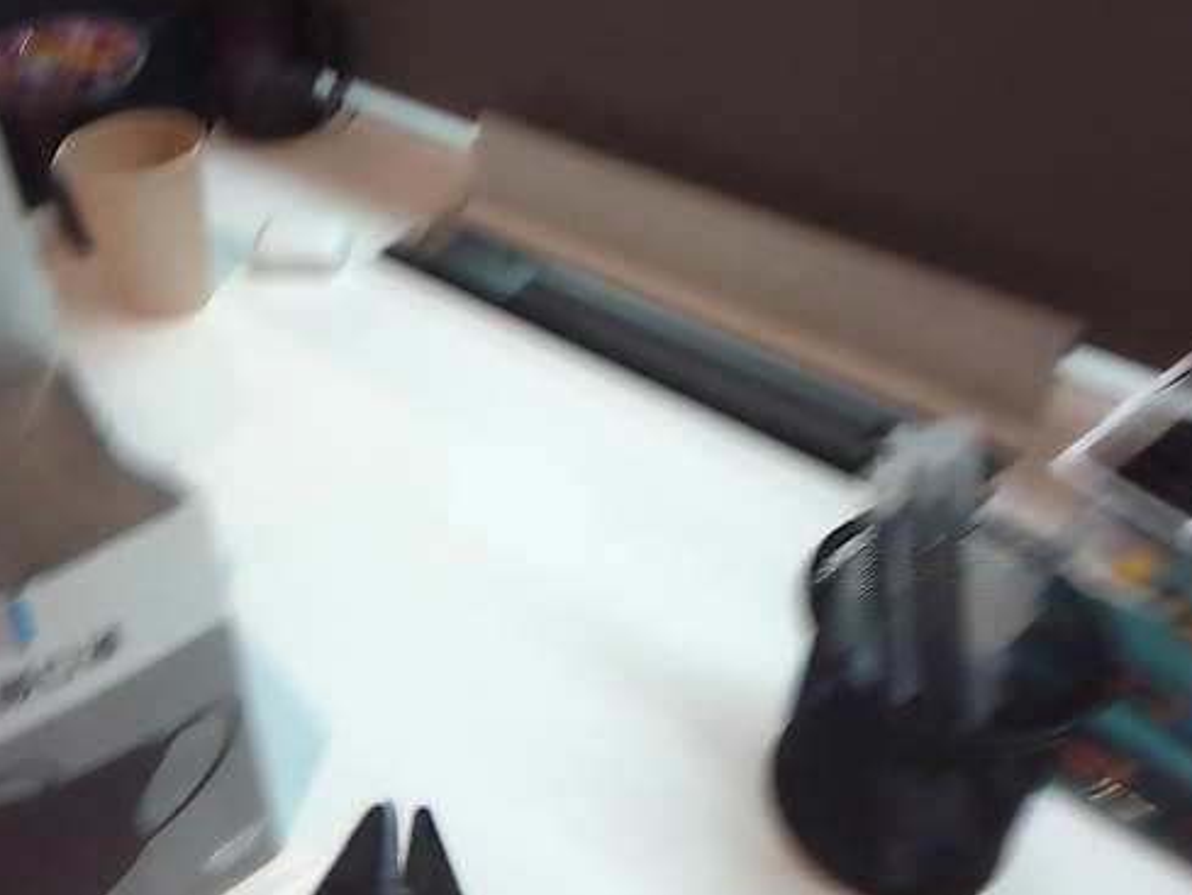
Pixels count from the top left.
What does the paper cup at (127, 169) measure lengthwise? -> Measured along its longest side, the paper cup at (127, 169) is about 106 millimetres.
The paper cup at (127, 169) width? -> The width of the paper cup at (127, 169) is 61 millimetres.
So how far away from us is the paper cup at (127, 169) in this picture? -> The paper cup at (127, 169) appears at a camera distance of 616 millimetres.
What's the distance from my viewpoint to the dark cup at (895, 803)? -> In camera coordinates, the dark cup at (895, 803) has a depth of 350 millimetres.
